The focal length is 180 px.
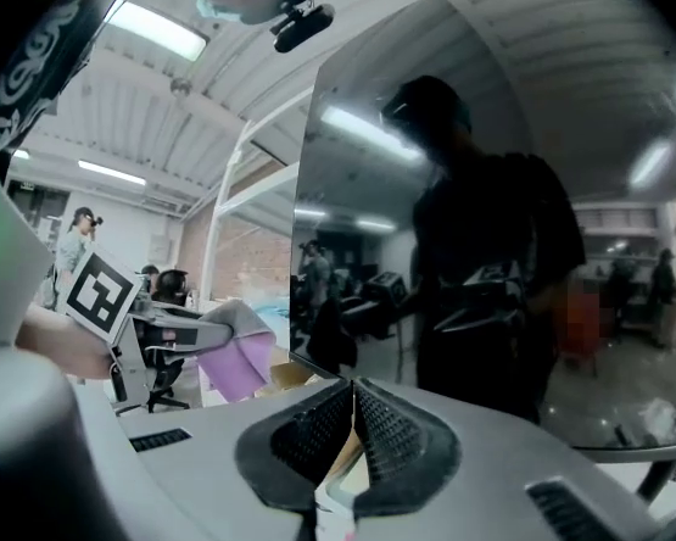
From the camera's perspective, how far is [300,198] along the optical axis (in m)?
0.32

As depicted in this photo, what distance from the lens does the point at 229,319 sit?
0.22 m

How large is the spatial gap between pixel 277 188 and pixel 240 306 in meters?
0.41

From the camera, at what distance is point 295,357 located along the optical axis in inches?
11.17

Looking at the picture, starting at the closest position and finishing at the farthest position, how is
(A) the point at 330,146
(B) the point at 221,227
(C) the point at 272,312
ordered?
1. (A) the point at 330,146
2. (C) the point at 272,312
3. (B) the point at 221,227

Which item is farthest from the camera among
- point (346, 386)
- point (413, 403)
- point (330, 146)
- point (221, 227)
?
point (221, 227)

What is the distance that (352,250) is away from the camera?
21.8 cm

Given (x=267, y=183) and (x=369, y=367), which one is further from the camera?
(x=267, y=183)

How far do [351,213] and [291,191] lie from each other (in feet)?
1.34

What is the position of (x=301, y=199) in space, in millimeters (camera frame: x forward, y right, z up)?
(315, -64, 124)

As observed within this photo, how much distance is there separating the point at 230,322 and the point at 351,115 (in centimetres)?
34.3

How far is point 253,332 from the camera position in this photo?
21.7cm

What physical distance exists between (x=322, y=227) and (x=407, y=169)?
0.14 meters

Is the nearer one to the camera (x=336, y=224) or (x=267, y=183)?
(x=336, y=224)

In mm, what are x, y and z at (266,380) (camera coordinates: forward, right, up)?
(213, -97, -142)

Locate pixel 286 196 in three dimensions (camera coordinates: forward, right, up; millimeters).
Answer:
(600, -172, 247)

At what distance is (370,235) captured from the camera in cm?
20.1

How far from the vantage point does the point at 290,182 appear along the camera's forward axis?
48.5cm

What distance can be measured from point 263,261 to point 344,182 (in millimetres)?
1472

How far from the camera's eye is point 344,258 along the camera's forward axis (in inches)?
8.94

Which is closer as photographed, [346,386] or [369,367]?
[346,386]

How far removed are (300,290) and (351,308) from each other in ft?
0.35

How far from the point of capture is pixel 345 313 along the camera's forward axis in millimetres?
216
